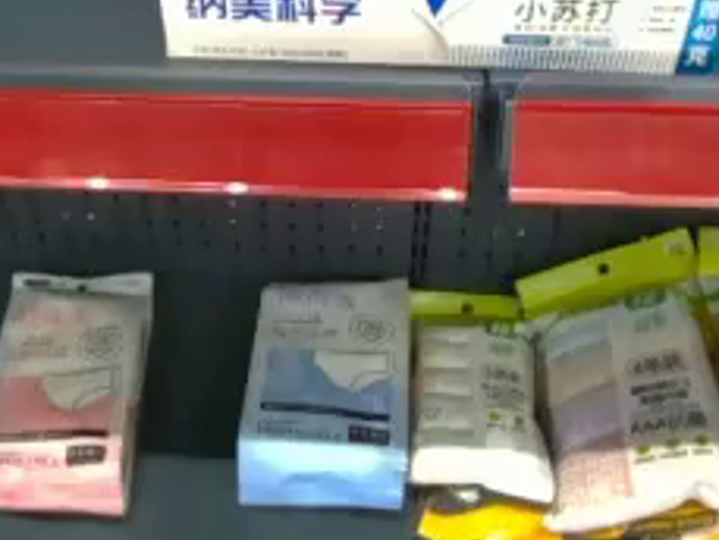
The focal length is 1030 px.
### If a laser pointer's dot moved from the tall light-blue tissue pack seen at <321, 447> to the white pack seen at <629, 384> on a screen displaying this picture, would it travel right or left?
right

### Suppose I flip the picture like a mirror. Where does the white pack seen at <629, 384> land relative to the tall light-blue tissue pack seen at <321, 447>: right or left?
left

